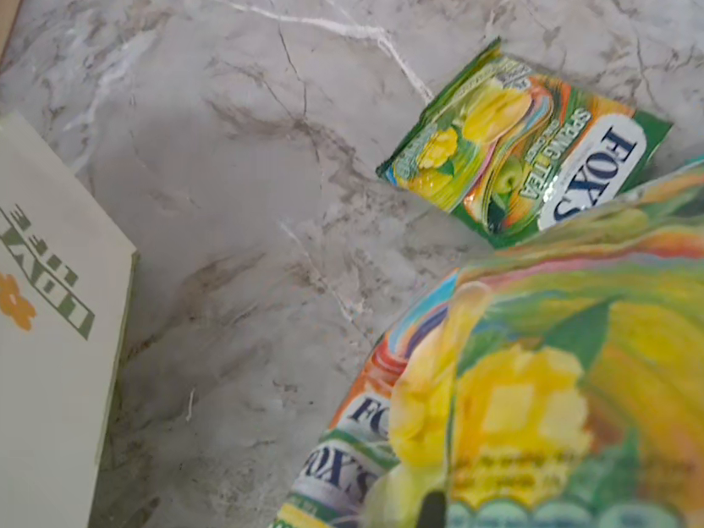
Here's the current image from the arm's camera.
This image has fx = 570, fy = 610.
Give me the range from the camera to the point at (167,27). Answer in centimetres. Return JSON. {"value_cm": 51.5}
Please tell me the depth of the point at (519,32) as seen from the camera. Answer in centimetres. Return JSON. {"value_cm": 42.2}
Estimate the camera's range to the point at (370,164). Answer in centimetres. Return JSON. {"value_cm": 40.7}
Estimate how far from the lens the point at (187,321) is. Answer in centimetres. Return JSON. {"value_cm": 39.6}
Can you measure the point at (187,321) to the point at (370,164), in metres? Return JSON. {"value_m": 0.153}
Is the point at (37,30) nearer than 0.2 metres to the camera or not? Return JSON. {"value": false}
